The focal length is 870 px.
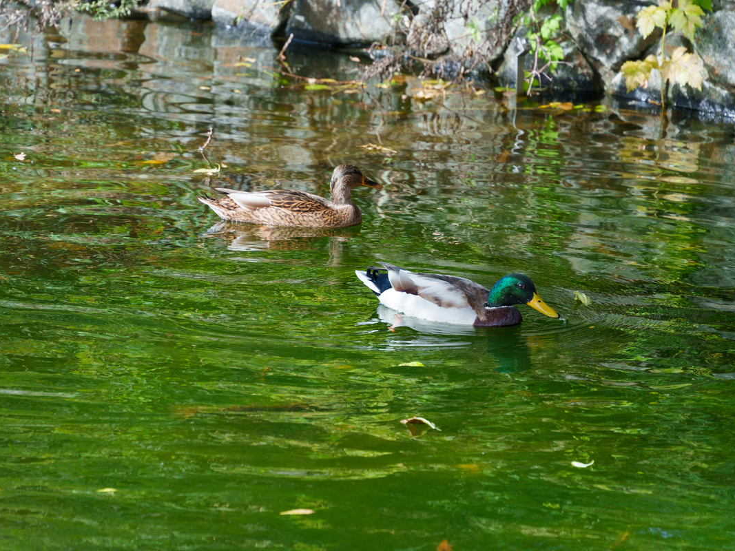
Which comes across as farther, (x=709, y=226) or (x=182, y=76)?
(x=182, y=76)

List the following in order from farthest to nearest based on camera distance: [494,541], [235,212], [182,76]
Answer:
[182,76] → [235,212] → [494,541]

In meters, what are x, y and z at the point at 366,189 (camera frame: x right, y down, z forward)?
(-0.01, -0.86, 8.70)

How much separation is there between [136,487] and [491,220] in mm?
4456

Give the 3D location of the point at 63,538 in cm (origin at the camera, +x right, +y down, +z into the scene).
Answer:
(-112, 97, 322)

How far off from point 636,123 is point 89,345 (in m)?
8.78

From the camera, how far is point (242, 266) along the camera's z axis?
6156 mm

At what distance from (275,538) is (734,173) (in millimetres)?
7534

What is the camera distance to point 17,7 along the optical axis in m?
16.7

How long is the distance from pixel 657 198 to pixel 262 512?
19.5ft

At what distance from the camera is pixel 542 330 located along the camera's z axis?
5543 mm

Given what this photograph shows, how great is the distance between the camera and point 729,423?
436 cm

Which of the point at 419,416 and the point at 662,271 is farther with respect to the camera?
the point at 662,271

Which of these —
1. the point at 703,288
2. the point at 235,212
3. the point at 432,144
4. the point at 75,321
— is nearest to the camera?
the point at 75,321

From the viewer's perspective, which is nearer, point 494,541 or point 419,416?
point 494,541

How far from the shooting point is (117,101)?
432 inches

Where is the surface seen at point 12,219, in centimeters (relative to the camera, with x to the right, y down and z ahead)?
(-272, -43, 669)

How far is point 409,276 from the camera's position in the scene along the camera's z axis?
5524mm

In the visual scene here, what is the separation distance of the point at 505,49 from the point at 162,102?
5.63 m

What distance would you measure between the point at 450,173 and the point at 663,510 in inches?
219

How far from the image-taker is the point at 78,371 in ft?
14.8

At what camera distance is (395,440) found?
13.2ft

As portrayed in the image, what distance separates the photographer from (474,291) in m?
5.51
